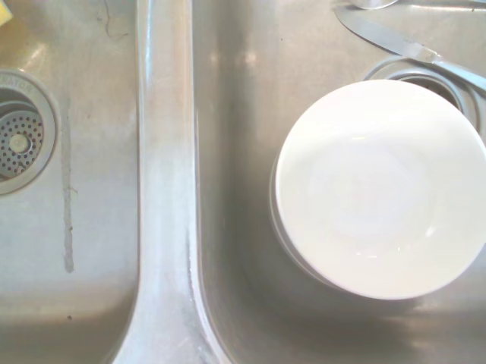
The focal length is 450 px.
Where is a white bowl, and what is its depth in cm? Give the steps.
Pixel: (380, 190)
Edge pixels: (378, 80), (378, 299)
Span in the image = 299 − 80 = 219 px
Real span ≈ 13.8 cm
Depth = focal length × real span / span in the image = 450 × 13.8 / 219 = 28.4 cm
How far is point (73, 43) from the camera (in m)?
0.418
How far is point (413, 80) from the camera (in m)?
0.416
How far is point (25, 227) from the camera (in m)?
0.405
